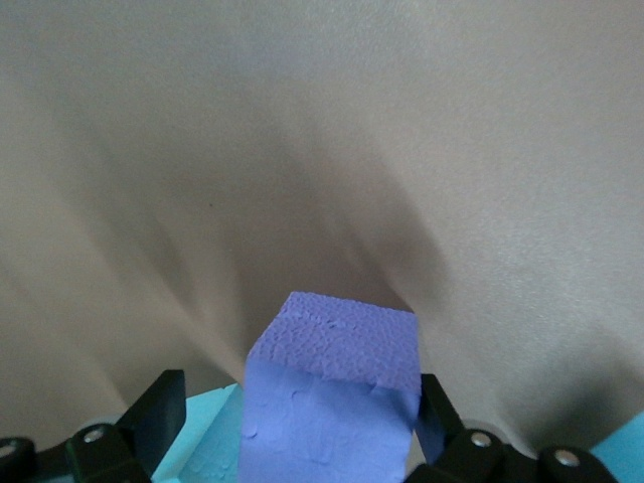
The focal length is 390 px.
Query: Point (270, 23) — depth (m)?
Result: 0.157 m.
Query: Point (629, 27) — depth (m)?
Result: 0.136 m.
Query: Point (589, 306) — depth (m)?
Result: 0.162 m.
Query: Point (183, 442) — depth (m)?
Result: 0.169 m.
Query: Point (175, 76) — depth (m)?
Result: 0.170 m.
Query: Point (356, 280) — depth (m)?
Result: 0.178 m.
